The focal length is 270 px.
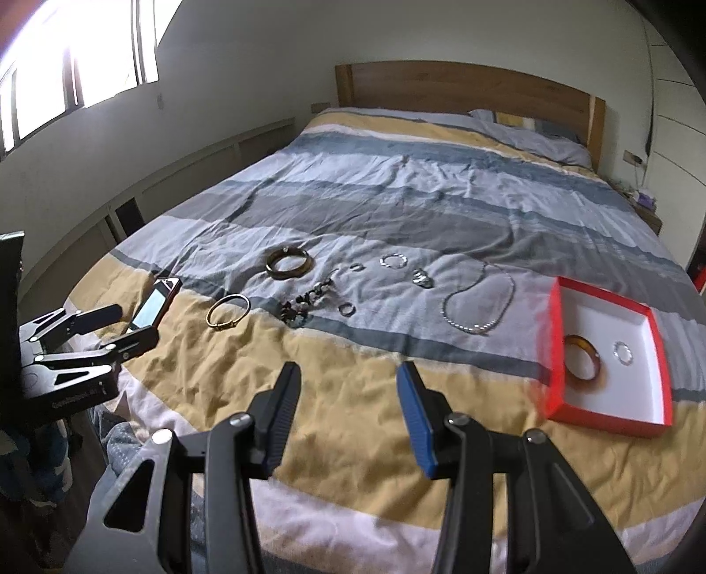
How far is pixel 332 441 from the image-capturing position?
21.5cm

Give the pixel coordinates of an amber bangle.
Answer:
[582, 360]

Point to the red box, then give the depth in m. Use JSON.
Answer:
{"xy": [557, 353], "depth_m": 0.240}

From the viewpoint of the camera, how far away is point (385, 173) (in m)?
0.718

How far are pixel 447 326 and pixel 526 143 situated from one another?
1409 mm

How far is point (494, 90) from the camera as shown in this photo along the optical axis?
3.659ft

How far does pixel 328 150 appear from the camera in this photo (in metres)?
1.017

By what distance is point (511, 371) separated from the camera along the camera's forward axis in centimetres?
25.3

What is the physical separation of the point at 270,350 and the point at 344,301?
0.382 ft

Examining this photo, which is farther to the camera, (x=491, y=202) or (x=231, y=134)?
(x=231, y=134)

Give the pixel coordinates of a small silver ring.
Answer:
(624,353)

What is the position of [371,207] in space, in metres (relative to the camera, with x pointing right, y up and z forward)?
(0.047, 0.190, 0.553)

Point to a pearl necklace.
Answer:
(478, 304)

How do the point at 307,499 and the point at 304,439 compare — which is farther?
the point at 304,439

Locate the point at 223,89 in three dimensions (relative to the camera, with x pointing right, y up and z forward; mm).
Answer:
(-777, 1279, 1165)

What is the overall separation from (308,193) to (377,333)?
46.8 centimetres

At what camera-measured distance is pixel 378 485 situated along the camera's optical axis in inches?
7.34

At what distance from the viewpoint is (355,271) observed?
0.400 m

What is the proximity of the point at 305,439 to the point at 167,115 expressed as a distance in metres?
1.587

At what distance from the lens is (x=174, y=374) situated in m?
0.290

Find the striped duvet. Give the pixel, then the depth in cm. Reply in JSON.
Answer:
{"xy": [397, 198], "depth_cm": 57.9}

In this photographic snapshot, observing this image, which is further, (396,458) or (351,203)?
(351,203)
